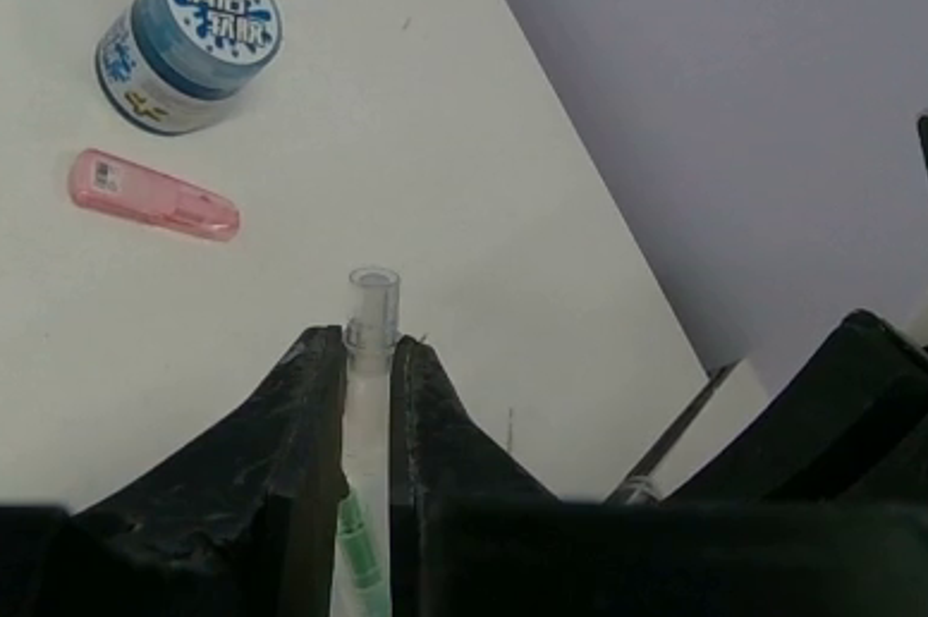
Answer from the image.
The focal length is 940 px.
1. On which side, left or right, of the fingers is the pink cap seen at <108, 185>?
left
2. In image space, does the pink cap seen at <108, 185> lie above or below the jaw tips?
above
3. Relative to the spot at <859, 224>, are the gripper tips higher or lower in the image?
lower
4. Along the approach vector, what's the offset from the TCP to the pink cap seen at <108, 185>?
21.1 cm
